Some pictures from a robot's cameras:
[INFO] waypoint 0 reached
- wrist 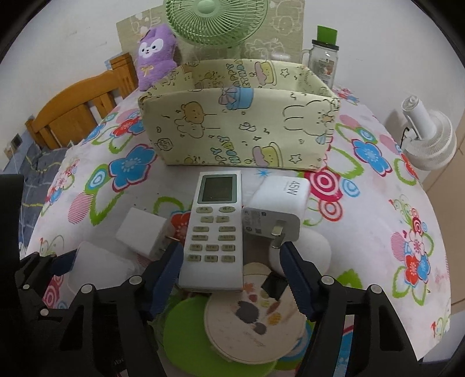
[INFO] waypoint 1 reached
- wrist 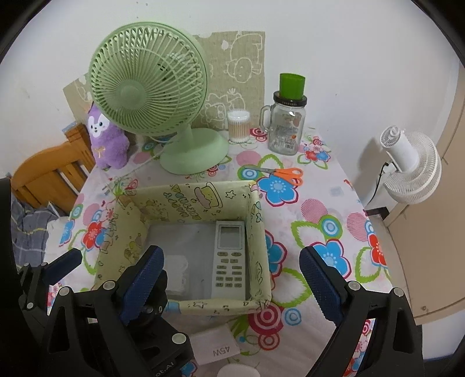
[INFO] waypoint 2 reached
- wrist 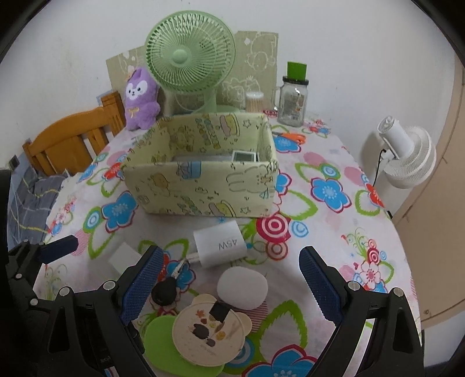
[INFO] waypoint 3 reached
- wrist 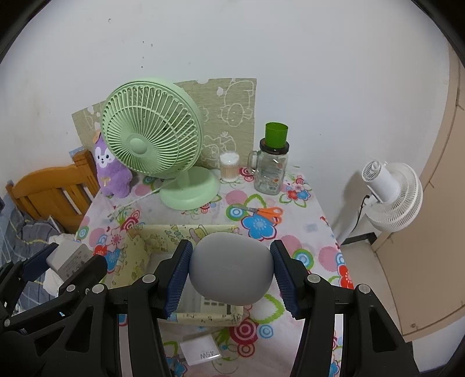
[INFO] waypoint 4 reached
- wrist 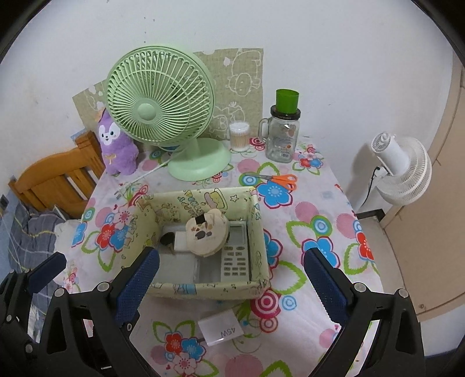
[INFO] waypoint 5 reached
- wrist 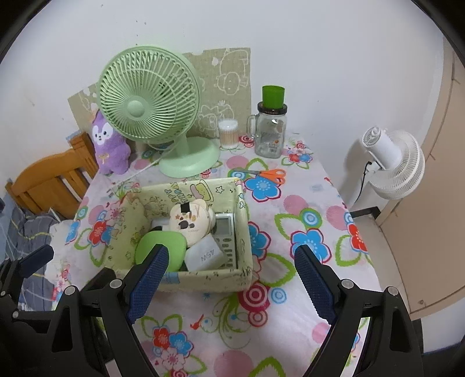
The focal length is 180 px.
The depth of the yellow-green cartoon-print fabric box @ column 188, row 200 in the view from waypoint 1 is 24.5 cm.
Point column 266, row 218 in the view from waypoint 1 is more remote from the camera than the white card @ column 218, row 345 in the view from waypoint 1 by 13.8 cm.
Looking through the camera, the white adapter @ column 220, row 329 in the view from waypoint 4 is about 20.3 cm away.
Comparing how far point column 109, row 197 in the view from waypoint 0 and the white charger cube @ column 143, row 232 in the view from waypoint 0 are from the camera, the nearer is the white charger cube @ column 143, row 232 in the view from waypoint 0.
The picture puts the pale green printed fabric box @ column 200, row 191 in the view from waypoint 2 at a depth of 21.1 cm.
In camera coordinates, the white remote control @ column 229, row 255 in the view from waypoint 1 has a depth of 23.6 cm.
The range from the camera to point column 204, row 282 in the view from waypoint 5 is 19.0 cm.
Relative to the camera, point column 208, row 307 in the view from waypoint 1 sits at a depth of 13.5 cm.
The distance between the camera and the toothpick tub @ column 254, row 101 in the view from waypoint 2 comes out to 46.5 cm.
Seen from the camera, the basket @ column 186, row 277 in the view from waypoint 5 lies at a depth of 17.9 cm.
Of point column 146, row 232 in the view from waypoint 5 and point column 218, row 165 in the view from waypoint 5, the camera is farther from point column 218, row 165 in the view from waypoint 5.
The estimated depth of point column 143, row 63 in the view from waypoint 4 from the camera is 18.6 cm.
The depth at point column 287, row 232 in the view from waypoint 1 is 28.1 cm.
